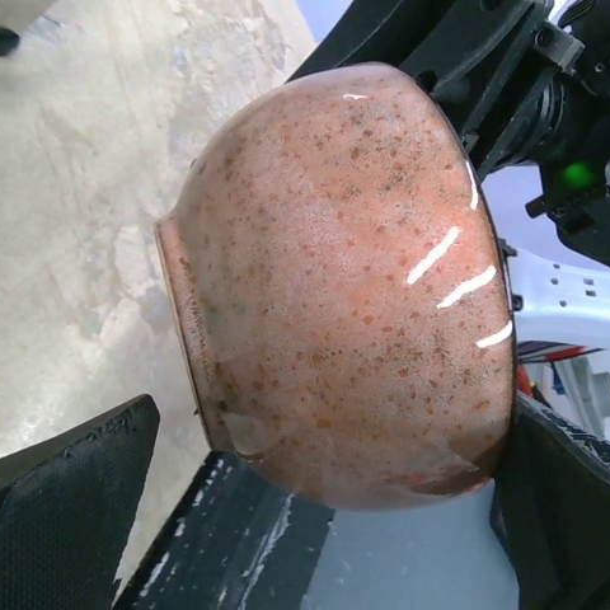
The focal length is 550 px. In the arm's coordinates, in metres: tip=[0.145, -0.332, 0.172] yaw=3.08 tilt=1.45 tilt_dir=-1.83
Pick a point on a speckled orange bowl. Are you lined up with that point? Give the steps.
Speckled orange bowl: at (336, 278)
Where the gripper would land if lowered vertically: (4, 474)
Offset right in the image ≈ -0.042 m, after correcting for the viewing angle (in raw pixels, the point is right of the landing spot)
Offset up in the image ≈ 0.007 m
Image right, in the arm's axes = (cos(yaw), sin(yaw)) = (cos(3.08), sin(3.08)) = (-0.998, 0.062)
Image up, in the arm's axes = (-sin(yaw), cos(yaw)) = (-0.062, -0.998)
Move = offset right * image right + offset up * image up = -0.042 * (-0.998, 0.062) + 0.007 * (-0.062, -0.998) = (0.041, -0.010) m
Target = tip + move = (0.145, -0.332) + (0.041, -0.010) = (0.186, -0.342) m
Length of the move = sqrt(0.041^2 + (-0.010)^2) = 0.042 m
Lined up (within 0.02 m)? 0.042 >= 0.02, so no
